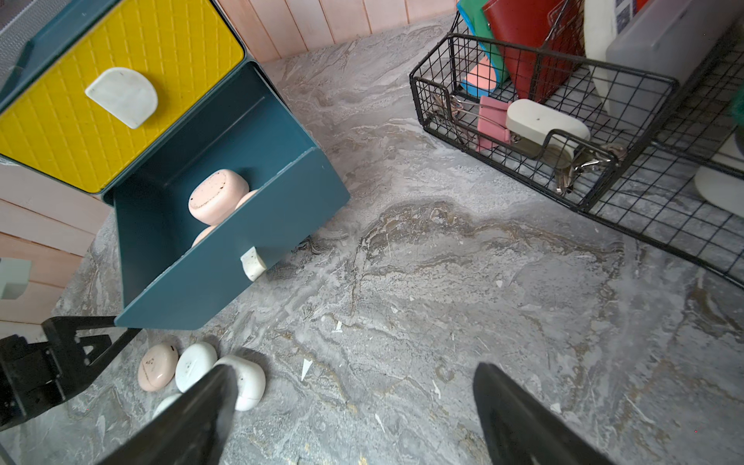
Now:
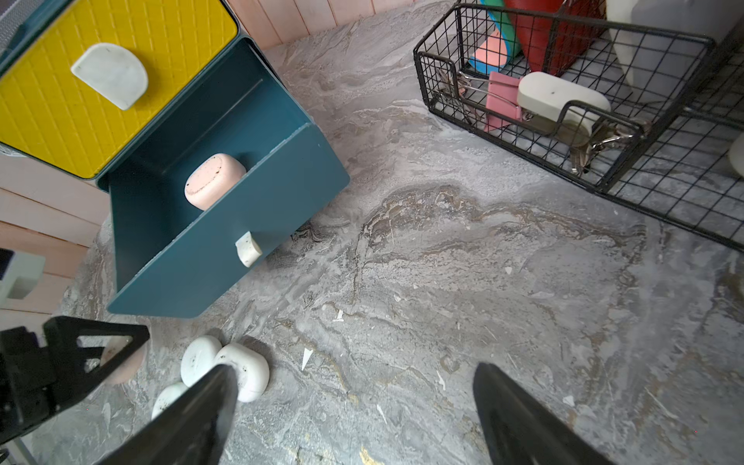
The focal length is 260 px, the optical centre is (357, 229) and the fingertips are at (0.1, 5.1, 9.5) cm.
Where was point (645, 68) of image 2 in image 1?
[620, 101]
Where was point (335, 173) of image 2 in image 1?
[337, 191]
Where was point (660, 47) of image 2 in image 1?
[632, 84]
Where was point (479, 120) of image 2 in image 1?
[470, 141]
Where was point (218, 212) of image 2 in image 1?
[225, 230]
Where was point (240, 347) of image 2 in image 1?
[237, 359]
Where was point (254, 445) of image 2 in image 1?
[253, 456]
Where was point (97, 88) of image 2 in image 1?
[109, 108]
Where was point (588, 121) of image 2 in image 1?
[569, 148]
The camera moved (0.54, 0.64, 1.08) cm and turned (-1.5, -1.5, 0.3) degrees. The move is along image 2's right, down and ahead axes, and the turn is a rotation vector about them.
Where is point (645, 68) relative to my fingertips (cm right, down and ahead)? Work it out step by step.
In image 1: (620, 101)
Lens distortion: small
Corrected for the turn = (620, 101) rotated by (1.5, 1.5, -0.3) degrees = (637, 87)
Disparity in y = 87 - 68 = 19 px
Pixels from centre = 87 - 229 = -142 px
Depth = (focal length * move down - pixels from centre * move ahead) / disparity = (260 * 0.64 - (-142) * 1.08) / 19 = (166.4 - (-153.36)) / 19 = 319.76 / 19 = 16.8 cm
Right of the camera ~ 18.7 cm
Down from the camera ~ -9.7 cm
Offset = (right, down, depth) - fingertips = (18.7, -9.7, 16.8) - (0.1, 5.1, 9.5) = (18.6, -14.8, 7.3) cm
Between the fingers? no
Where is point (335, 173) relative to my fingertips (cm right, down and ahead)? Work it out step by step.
In image 1: (337, 191)
Lens distortion: small
Corrected for the turn = (337, 191) rotated by (1.5, 1.5, -0.3) degrees = (344, 184)
Disparity in y = 184 - 173 = 11 px
Pixels from centre = 184 - 229 = -45 px
Depth = (focal length * move down - pixels from centre * move ahead) / disparity = (260 * 0.64 - (-45) * 1.08) / 11 = (166.4 - (-48.6)) / 11 = 215 / 11 = 19.5 cm
Right of the camera ~ -1.6 cm
Down from the camera ~ -3.9 cm
Offset = (right, down, depth) - fingertips = (-1.6, -3.9, 19.5) - (0.1, 5.1, 9.5) = (-1.7, -9.0, 10.0) cm
Between the fingers? no
